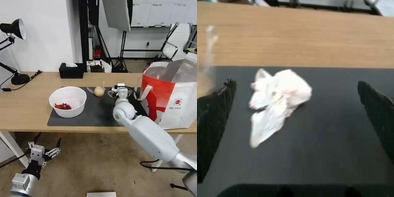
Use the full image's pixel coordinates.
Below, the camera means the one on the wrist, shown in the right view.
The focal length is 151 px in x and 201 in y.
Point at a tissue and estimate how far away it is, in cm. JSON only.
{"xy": [277, 97], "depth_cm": 21.7}
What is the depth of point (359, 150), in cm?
20.6
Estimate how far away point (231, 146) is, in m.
0.187
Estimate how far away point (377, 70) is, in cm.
33.0
